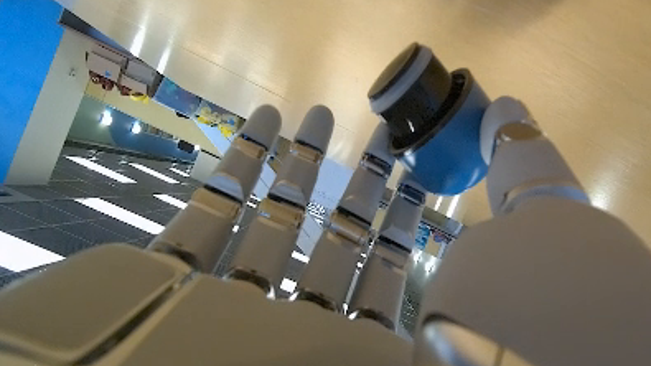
distance from the surface at (547, 106) to the surface at (139, 9) is roughly 49.6 centimetres
Of the surface at (27, 2) and the surface at (547, 106), the lower depth value goes to the surface at (547, 106).
The depth of the surface at (65, 76) is 496.7 centimetres.
For the surface at (139, 9) versus the surface at (365, 78), the deeper object is the surface at (139, 9).
